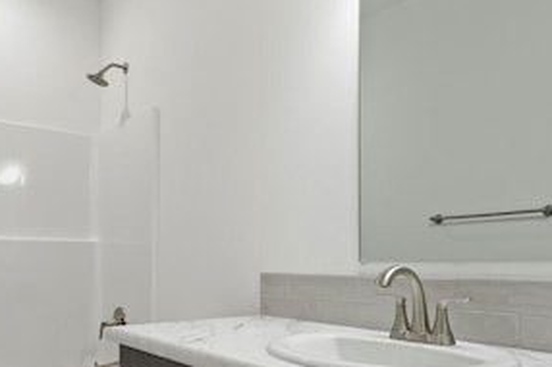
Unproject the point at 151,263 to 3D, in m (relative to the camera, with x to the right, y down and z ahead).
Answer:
(-0.59, 0.38, 2.38)

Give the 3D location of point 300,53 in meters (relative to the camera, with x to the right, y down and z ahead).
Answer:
(0.07, -0.40, 1.71)

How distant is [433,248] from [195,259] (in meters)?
1.09

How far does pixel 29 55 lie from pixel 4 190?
77 centimetres

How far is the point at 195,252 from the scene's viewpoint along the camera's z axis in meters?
2.09

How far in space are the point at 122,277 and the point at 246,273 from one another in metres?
1.08

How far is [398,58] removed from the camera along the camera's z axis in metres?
1.42

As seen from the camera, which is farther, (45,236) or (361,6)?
(45,236)

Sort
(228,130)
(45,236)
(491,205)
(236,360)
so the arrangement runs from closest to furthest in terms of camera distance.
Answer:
(236,360) < (491,205) < (228,130) < (45,236)

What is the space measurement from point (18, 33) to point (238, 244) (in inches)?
75.3

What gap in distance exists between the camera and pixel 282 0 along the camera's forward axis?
71.0 inches

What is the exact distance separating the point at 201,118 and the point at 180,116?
0.60 ft

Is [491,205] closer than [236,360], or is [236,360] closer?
[236,360]

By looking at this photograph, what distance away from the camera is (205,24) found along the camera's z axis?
2174mm

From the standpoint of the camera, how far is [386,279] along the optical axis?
1080mm

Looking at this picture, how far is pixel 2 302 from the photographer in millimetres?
2584

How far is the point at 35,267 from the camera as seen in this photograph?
2725 millimetres

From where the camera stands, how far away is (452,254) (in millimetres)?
1234

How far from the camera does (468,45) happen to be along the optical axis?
1.27m

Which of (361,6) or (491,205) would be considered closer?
(491,205)

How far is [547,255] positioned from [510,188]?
165mm

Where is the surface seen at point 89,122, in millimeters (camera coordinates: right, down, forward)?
(-1103, -343, 3085)

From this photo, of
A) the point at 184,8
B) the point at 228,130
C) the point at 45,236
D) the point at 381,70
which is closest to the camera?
the point at 381,70
